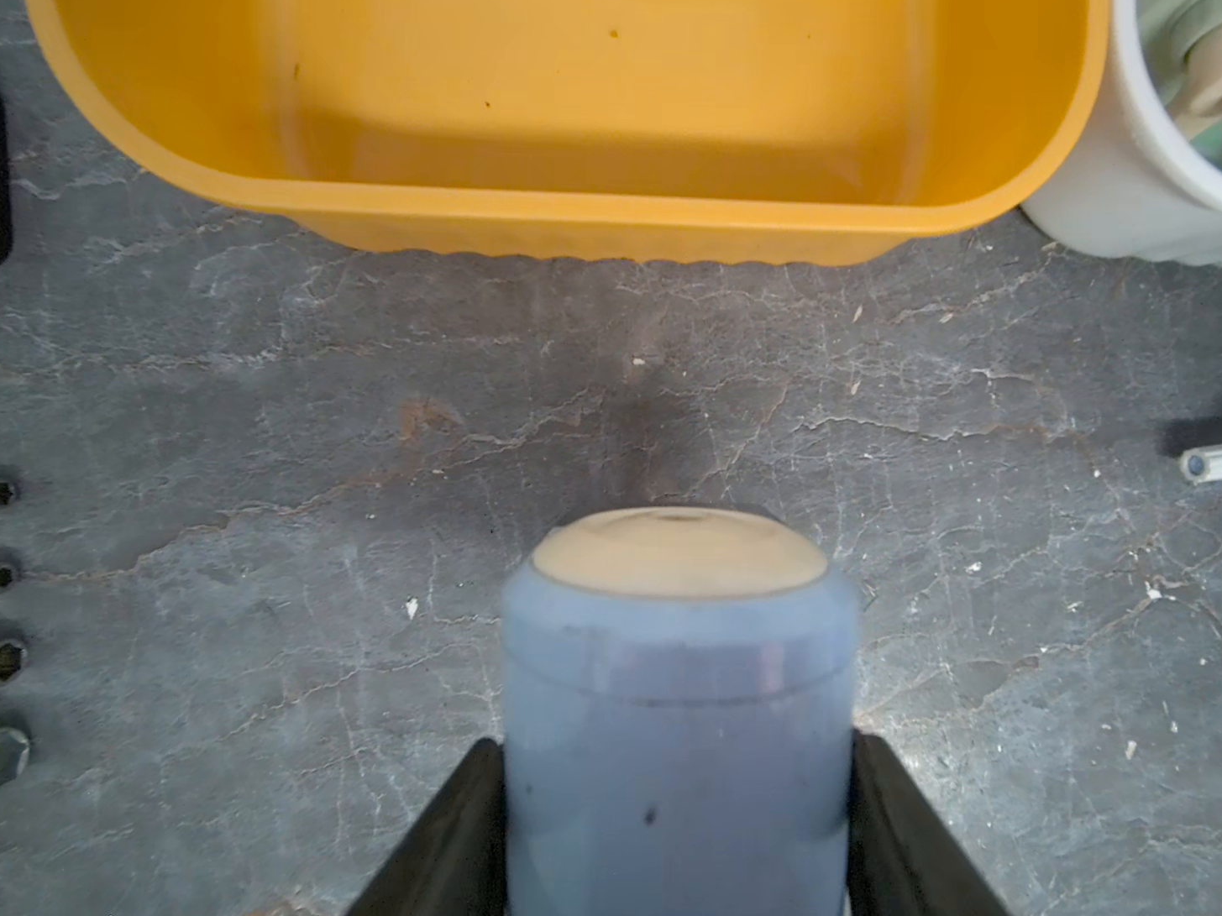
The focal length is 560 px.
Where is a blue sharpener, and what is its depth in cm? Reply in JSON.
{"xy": [675, 667], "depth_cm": 6.9}
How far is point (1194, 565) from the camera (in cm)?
21.2
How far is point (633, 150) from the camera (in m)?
0.190
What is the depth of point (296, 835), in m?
0.182
